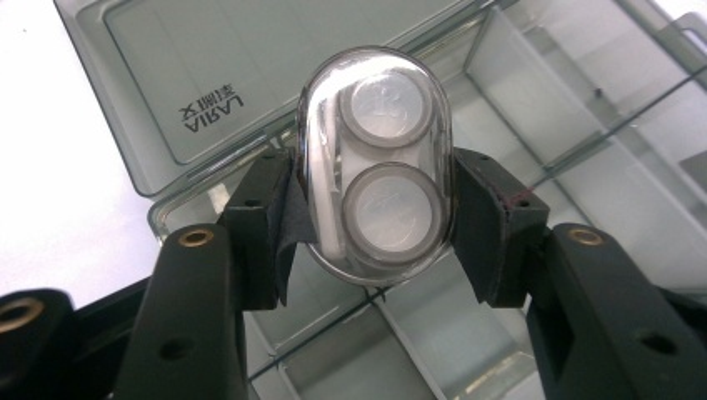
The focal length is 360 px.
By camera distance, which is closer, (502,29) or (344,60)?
(344,60)

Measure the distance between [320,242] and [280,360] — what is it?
0.272ft

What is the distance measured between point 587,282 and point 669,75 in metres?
0.13

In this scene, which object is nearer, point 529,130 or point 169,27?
point 529,130

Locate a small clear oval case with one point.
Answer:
(376, 175)

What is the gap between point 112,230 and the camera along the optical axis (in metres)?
0.16

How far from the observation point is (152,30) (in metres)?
0.18

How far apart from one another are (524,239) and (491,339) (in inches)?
3.40

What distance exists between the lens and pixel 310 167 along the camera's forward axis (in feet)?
0.29

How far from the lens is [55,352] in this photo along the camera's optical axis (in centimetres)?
5.5

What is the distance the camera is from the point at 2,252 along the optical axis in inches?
6.25

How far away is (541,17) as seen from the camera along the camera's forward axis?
0.590ft

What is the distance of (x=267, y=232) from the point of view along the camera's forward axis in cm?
7.5

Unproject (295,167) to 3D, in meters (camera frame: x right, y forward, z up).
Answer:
(-0.015, 0.095, 0.009)

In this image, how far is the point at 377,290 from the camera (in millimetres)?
151

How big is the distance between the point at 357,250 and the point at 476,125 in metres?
0.11

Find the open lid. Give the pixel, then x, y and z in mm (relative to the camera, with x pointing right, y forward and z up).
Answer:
(274,74), at (-39, 175, 61)

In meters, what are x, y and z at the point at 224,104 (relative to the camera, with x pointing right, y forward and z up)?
(-0.055, 0.153, 0.041)

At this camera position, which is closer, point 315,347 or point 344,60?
point 344,60
